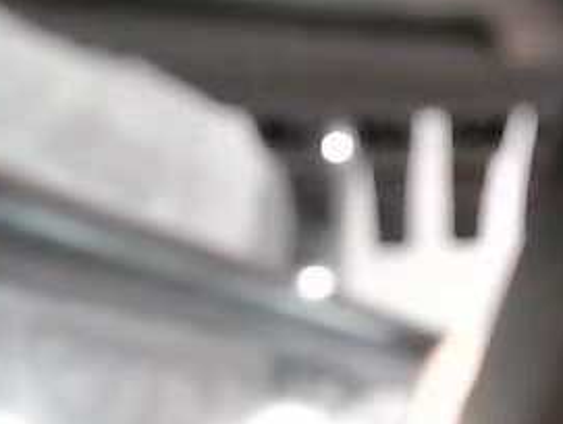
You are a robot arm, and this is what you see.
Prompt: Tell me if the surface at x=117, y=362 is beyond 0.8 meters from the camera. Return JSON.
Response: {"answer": false}

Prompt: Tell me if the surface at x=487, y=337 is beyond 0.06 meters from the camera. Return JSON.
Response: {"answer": true}

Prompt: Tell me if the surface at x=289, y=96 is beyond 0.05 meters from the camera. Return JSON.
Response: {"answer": true}

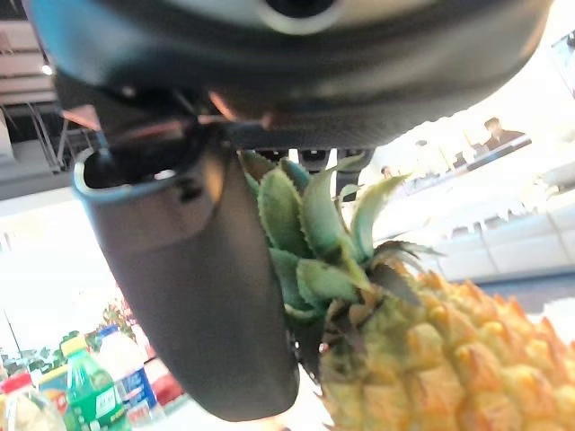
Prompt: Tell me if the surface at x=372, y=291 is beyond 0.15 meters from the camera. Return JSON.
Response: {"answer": false}

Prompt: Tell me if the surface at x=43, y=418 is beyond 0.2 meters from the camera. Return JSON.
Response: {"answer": true}

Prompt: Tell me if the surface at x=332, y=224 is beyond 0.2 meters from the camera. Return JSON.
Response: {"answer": false}

